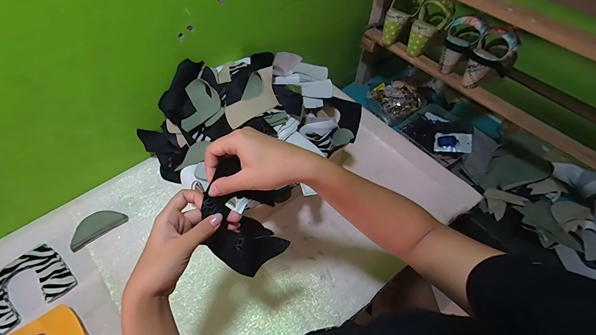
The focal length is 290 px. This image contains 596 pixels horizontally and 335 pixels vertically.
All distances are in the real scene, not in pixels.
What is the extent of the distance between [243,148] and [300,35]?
2.204ft

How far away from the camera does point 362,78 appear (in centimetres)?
112.8

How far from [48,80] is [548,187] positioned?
1216 millimetres

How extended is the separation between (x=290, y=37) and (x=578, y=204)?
0.953 m

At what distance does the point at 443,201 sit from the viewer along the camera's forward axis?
722 millimetres

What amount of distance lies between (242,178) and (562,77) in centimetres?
105.6

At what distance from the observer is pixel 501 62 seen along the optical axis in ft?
2.443

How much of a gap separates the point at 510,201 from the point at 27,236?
121.5 cm

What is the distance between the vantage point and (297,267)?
2.008 feet

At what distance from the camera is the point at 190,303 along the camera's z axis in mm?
564

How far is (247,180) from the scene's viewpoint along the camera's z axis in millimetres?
306

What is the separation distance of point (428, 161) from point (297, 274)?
0.440 m

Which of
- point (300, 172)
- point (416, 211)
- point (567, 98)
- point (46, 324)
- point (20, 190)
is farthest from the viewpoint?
point (567, 98)

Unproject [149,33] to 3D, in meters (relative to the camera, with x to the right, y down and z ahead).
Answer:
(-0.289, -0.258, 0.561)

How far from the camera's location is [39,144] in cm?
55.7

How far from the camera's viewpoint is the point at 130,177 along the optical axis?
0.715m

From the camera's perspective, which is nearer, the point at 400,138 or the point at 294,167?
the point at 294,167

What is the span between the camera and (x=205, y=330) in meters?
0.531

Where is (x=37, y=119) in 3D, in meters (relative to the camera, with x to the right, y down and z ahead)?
(-0.481, -0.088, 0.527)

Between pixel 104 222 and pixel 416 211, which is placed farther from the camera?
pixel 104 222

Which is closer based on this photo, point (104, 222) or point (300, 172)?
point (300, 172)

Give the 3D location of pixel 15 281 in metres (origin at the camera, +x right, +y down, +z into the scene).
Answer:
(-0.558, 0.226, 0.557)

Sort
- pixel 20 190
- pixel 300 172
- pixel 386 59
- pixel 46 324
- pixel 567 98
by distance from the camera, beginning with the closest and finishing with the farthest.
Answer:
pixel 300 172 < pixel 46 324 < pixel 20 190 < pixel 567 98 < pixel 386 59
